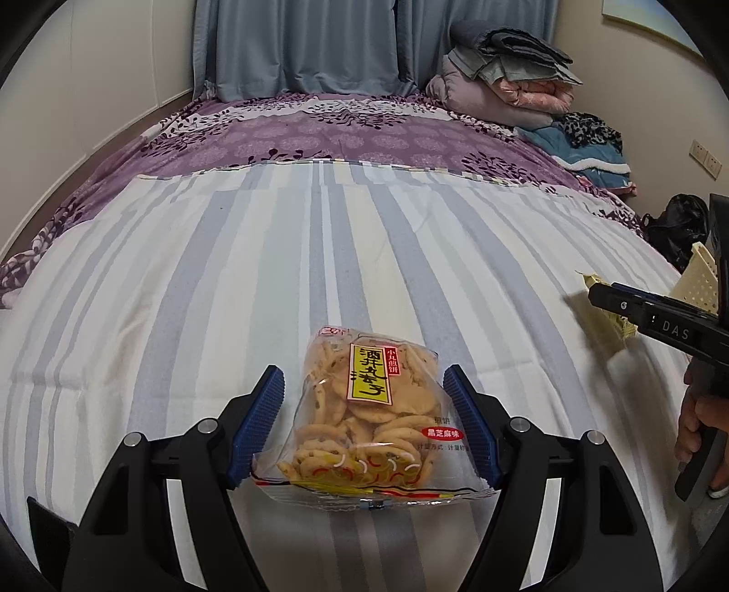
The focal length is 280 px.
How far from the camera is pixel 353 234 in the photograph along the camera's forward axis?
25.0cm

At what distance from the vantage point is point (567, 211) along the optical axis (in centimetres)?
37.9

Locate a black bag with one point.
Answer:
(678, 222)

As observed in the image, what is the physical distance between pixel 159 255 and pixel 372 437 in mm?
253

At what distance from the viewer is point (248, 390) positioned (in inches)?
5.62

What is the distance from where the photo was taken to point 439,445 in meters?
0.078

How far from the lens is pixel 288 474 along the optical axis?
71 millimetres

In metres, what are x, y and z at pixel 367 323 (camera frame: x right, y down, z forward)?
(0.004, 0.016, 0.180)

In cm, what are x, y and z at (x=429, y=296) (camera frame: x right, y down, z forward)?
(4.9, -0.2, 20.0)

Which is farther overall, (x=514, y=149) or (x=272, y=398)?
(x=514, y=149)

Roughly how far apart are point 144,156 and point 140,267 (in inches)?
26.02

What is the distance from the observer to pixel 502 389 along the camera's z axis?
0.151 meters

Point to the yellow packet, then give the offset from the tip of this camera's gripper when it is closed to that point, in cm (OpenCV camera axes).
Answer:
(592,280), offset (19.1, -5.0, 4.2)

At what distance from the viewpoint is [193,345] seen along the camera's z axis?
0.157 m

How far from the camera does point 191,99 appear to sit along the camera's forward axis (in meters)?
0.836

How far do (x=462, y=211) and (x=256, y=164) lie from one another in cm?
38.9

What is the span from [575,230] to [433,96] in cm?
118.9

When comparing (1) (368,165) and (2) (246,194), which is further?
(1) (368,165)
